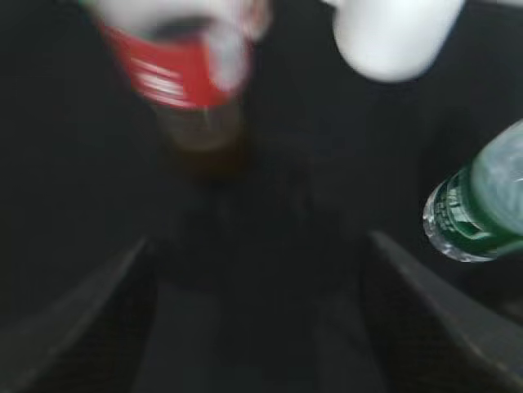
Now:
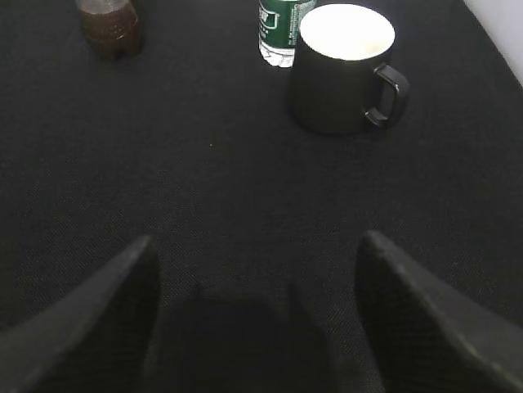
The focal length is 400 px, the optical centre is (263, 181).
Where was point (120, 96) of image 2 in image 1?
[209, 276]
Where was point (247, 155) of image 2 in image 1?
out of view
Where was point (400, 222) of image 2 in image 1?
out of view
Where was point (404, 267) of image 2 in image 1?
on the gripper
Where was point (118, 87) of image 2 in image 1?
[207, 255]
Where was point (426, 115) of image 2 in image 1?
out of view
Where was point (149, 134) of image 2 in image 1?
[240, 376]
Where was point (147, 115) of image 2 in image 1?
[242, 332]
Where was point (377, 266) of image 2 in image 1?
on the gripper
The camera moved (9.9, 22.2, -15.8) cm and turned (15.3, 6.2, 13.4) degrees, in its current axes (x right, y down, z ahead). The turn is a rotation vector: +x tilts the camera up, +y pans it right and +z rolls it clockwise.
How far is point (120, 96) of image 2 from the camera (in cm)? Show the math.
Match in image 1: (209, 276)
Lens distortion: small
Without the rotation = (209, 276) rotated by (-15.3, -6.2, -13.4) degrees = (196, 419)
Disparity in y = 419 - 96 = 323 px
Pixels from centre = 419 - 181 = 238 px
Depth = (focal length * move down - pixels from centre * move ahead) / disparity = (400 * 22.2 - 238 * (-15.8)) / 323 = (8880 - (-3760.4)) / 323 = 12640.4 / 323 = 39.1 cm
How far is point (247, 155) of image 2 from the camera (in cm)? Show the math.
Match in image 1: out of view, so can't triangulate
Depth ~ 34.3 cm
